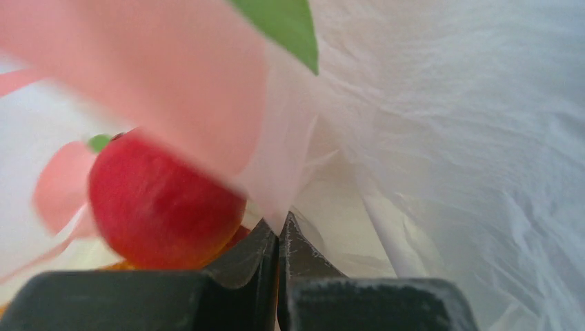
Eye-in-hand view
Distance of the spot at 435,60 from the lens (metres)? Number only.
0.214
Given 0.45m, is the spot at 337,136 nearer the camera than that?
yes
